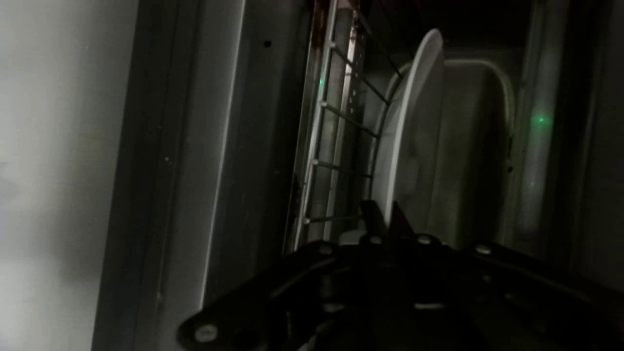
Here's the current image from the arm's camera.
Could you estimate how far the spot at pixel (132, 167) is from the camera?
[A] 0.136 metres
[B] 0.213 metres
[A]
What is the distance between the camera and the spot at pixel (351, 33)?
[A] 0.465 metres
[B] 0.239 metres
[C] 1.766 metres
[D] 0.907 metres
[B]
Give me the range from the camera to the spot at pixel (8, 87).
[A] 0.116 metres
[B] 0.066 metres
[A]
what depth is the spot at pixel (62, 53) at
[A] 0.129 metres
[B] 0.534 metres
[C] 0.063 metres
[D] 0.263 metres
[A]
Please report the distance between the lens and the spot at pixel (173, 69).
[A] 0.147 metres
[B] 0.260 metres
[A]
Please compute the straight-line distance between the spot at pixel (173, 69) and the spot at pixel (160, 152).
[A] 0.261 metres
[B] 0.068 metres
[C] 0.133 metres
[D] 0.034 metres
[D]
